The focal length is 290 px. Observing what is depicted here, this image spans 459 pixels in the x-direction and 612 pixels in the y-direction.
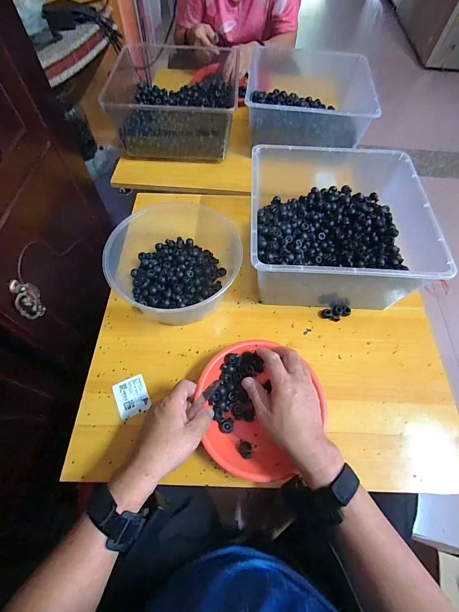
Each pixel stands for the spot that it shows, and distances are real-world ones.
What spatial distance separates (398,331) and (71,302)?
65.2cm

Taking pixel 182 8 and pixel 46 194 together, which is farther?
pixel 182 8

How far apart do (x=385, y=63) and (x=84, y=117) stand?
1861 millimetres

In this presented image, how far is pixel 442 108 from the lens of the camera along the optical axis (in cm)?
170.3

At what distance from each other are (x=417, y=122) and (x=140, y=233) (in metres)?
2.033

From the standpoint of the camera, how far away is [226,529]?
78.3cm

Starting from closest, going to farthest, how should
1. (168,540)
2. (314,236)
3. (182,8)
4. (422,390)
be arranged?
1. (168,540)
2. (422,390)
3. (314,236)
4. (182,8)

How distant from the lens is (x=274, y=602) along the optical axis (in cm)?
31.0

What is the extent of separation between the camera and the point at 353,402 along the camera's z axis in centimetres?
47.1

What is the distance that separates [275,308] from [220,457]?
10.64 inches

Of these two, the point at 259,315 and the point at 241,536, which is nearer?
the point at 259,315

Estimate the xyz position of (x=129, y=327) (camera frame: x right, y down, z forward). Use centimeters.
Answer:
(-18.2, 4.0, 53.2)

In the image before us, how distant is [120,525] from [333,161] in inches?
31.14

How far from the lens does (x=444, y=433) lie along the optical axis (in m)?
0.450

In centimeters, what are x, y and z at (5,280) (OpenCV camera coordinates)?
(-33.2, -3.7, 43.5)

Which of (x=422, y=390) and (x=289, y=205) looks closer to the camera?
(x=422, y=390)

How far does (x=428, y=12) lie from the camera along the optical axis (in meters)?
1.742

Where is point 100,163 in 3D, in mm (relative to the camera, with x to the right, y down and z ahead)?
(-581, -640, 1317)

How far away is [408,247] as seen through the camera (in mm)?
530

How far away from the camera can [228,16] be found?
94.3cm

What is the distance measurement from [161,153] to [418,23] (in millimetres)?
2210

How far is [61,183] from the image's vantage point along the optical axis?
545 millimetres

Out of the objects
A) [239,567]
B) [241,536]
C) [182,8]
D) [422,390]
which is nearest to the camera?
[239,567]
